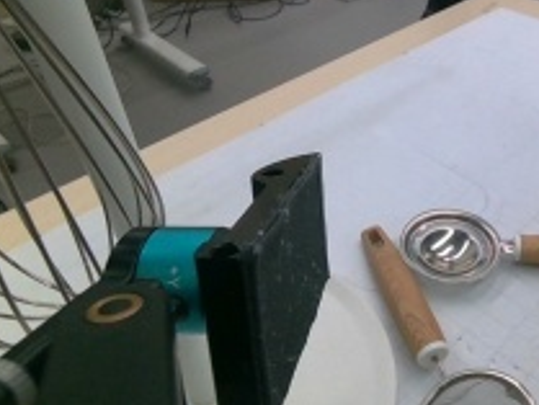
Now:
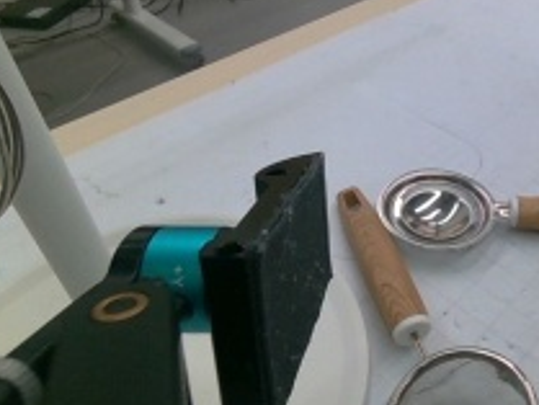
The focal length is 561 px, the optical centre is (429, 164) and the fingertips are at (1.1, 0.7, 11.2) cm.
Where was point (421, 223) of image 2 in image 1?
[437, 258]
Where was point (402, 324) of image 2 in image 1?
[424, 349]
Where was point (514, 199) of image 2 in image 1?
[517, 238]
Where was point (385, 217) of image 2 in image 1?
[405, 254]
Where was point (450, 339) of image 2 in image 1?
[464, 361]
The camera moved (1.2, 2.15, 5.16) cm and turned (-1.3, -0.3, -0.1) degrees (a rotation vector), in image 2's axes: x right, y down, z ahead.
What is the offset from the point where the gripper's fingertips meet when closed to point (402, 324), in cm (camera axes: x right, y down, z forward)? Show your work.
Same point in image 1: (424, 349)
Lens distortion: small
With the camera's turn undone = (424, 349) rotated by (1.3, 0.3, 0.1) degrees = (427, 335)
Shift in x = 427 - 402 = 25 px
Pixels from centre = 427 - 429 = -2 px
Depth = (focal length · move right - pixels from centre · move ahead) / shift = (561 · 1.2 - (-2) · 5.16) / 25 = (673.2 - (-10.32)) / 25 = 683.52 / 25 = 27.3 cm
Right of the camera = (x - centre x) · depth / focal length = (402 - 429) · 27.3 / 561 = -1.3 cm
Down from the camera = (y - centre y) · depth / focal length = (324 - 164) · 27.3 / 561 = 7.8 cm
From the fingertips = (right, down, depth) - fingertips = (-1.3, 7.8, 27.3) - (1.1, 0.7, 11.2) = (-2.4, 7.1, 16.1) cm
Between the fingers? no
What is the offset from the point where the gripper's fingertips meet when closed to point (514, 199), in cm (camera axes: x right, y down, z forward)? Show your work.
Same point in image 1: (517, 238)
Lens distortion: small
With the camera's turn undone = (517, 238) rotated by (1.3, 0.3, 0.1) degrees = (520, 225)
Shift in y = 225 - 199 = 26 px
Pixels from centre = 225 - 164 = 61 px
Depth = (focal length · move down - pixels from centre · move ahead) / shift = (561 · 2.15 - 61 · 5.16) / 26 = (1206.15 - 314.76) / 26 = 891.39 / 26 = 34.3 cm
Right of the camera = (x - centre x) · depth / focal length = (514 - 429) · 34.3 / 561 = 5.2 cm
Down from the camera = (y - centre y) · depth / focal length = (199 - 164) · 34.3 / 561 = 2.1 cm
From the fingertips = (right, down, depth) - fingertips = (5.2, 2.1, 34.3) - (1.1, 0.7, 11.2) = (4.1, 1.4, 23.1) cm
Between the fingers? no
